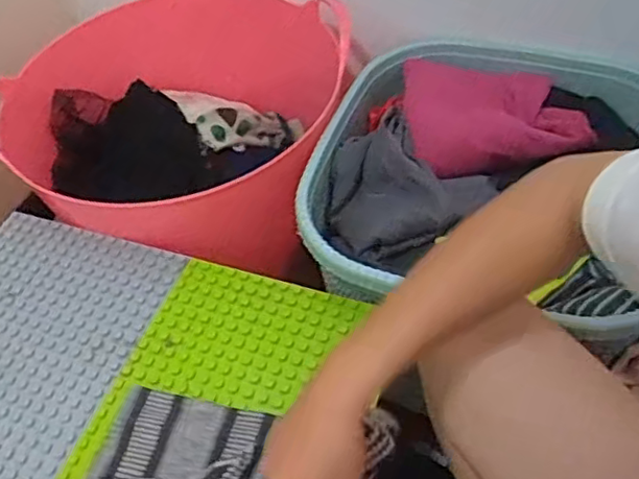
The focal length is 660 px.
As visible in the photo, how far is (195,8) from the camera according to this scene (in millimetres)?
942

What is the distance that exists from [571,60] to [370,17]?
0.256 meters

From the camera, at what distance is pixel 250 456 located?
53.9 cm

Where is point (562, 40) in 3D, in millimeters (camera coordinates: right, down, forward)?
(293, -241, 796)

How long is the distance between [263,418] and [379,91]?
447 mm

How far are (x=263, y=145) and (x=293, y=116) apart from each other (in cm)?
13.8

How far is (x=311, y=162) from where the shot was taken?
0.761 m

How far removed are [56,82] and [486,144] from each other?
0.655 m

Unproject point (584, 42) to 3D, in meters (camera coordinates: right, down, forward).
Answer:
(0.314, -0.234, 0.784)

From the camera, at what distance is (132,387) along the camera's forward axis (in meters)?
0.634

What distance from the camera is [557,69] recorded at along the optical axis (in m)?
0.828

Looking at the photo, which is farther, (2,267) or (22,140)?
(22,140)

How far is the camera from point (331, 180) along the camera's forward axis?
755 mm

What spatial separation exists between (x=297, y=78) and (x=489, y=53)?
30.9 centimetres

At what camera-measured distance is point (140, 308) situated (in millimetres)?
708

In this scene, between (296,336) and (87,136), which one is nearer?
(296,336)

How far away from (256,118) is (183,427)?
1.625ft

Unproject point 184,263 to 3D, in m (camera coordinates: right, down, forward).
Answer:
(-0.150, 0.027, 0.734)

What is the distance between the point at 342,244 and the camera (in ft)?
2.457

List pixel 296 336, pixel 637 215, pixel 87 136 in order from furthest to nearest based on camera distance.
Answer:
pixel 87 136 > pixel 296 336 > pixel 637 215

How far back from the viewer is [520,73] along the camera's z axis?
2.751ft

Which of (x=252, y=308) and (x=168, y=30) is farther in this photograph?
(x=168, y=30)

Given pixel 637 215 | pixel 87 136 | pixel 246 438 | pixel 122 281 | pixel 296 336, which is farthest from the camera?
pixel 87 136
